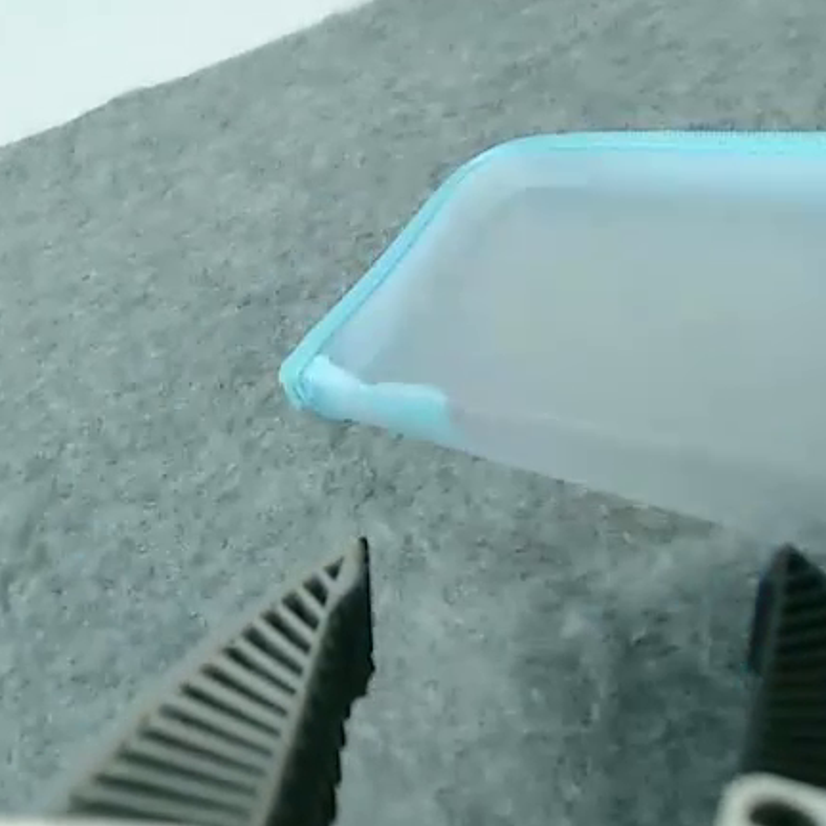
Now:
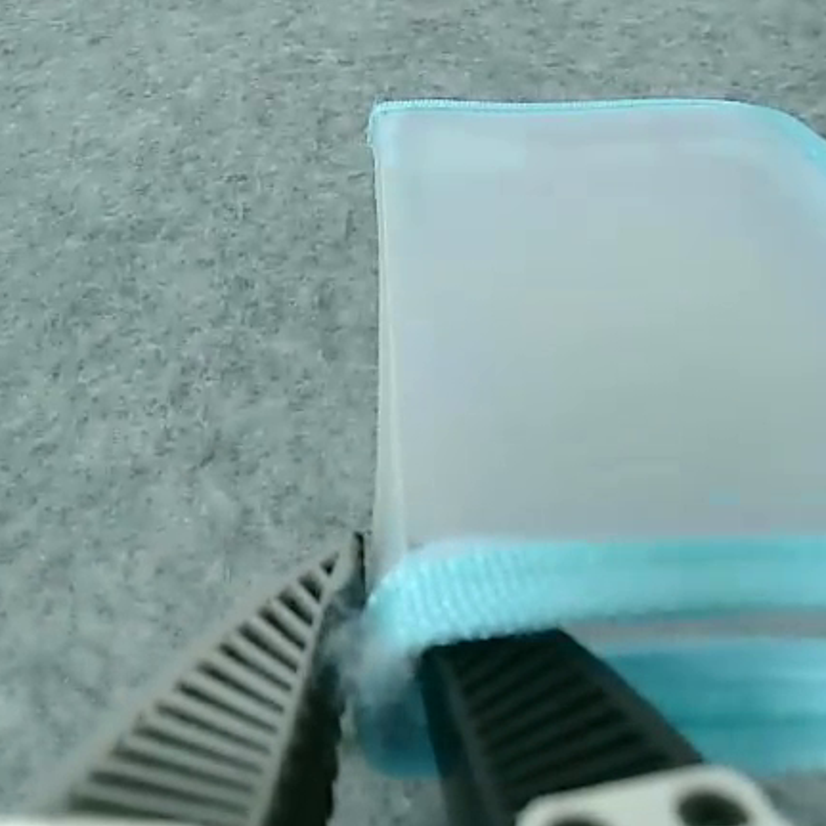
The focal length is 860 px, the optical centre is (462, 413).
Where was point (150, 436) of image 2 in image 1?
[317, 479]
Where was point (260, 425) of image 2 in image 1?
[411, 460]
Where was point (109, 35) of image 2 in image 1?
[237, 117]
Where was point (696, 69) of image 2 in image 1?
[786, 76]
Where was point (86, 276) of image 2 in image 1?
[246, 341]
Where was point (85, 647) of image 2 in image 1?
hidden
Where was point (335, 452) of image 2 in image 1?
[478, 479]
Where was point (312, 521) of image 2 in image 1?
[465, 544]
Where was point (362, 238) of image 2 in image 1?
hidden
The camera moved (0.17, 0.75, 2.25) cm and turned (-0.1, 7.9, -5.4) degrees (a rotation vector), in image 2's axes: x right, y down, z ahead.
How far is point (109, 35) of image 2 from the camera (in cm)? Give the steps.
Same point in image 1: (237, 117)
Lens distortion: small
Corrected for the turn = (237, 117) rotated by (0.1, -7.9, 5.4) degrees = (136, 75)
Shift in y = 75 − 35 = 40 px
Pixels from centre = 75 − 413 = -338 px
Depth = (focal length × move down − pixels from centre × move ahead) ÷ shift = (860 × 0.75 − (-338) × 2.25) ÷ 40 = (645 − (-760.5)) ÷ 40 = 1405.5 ÷ 40 = 35.1 cm
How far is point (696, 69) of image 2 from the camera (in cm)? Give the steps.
Same point in image 1: (786, 76)
Lens distortion: small
Corrected for the turn = (786, 76) rotated by (0.1, -7.9, 5.4) degrees = (685, 114)
Shift in y = 114 − 69 = 45 px
Pixels from centre = 114 − 413 = -299 px
Depth = (focal length × move down − pixels from centre × move ahead) ÷ shift = (860 × 0.75 − (-299) × 2.25) ÷ 45 = (645 − (-672.75)) ÷ 45 = 1317.75 ÷ 45 = 29.3 cm
